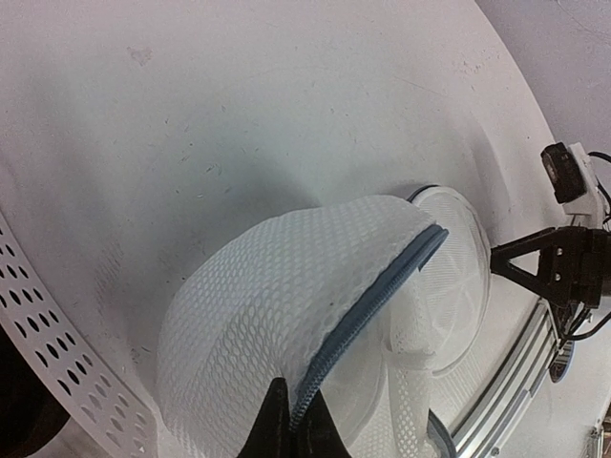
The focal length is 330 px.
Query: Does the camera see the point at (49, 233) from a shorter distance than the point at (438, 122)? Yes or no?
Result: Yes.
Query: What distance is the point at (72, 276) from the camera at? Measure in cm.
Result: 16.2 centimetres.
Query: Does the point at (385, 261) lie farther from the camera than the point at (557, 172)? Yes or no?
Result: No.
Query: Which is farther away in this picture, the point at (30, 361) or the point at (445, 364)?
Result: The point at (445, 364).
